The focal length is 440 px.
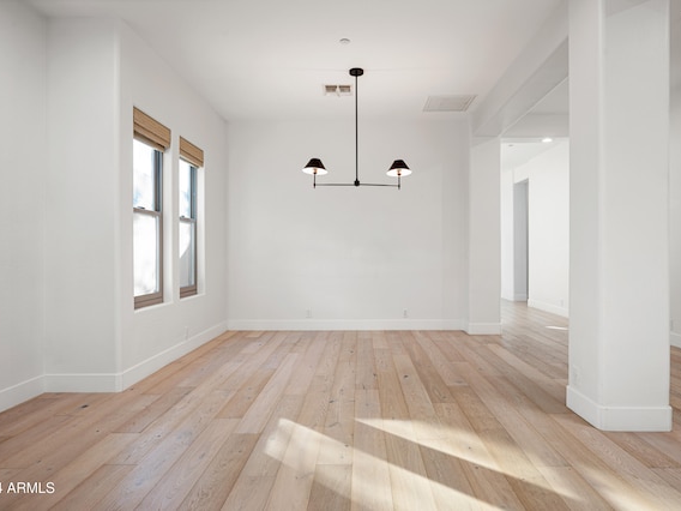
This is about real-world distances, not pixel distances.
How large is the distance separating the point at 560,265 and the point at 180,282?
6706mm

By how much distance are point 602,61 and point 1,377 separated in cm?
450

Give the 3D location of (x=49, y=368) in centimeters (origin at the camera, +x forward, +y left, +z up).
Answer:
(361, 232, -90)

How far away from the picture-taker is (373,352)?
197 inches

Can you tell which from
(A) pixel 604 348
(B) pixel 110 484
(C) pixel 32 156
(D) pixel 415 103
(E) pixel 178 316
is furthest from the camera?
(D) pixel 415 103

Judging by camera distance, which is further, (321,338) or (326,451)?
(321,338)

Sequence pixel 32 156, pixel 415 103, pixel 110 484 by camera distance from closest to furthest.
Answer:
pixel 110 484
pixel 32 156
pixel 415 103

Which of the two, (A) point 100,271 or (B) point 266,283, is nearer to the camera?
(A) point 100,271

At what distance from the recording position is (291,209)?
652cm

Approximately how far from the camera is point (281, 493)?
78.4 inches

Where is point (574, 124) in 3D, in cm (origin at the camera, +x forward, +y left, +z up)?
(307, -165, 92)

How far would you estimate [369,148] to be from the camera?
6505 millimetres

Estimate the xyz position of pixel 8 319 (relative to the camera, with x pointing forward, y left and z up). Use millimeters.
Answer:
(3243, 2370, -459)

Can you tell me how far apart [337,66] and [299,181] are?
2.21 meters

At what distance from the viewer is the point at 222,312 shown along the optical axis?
6280mm

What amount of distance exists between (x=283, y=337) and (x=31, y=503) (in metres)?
4.02

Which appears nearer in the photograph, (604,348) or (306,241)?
(604,348)

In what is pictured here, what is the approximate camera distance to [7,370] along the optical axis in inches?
127

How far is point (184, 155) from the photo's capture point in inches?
198

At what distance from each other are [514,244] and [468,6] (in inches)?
338

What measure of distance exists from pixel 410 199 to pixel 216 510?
522 centimetres

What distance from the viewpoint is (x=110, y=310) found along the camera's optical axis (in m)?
3.58

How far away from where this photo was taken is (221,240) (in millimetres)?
6308
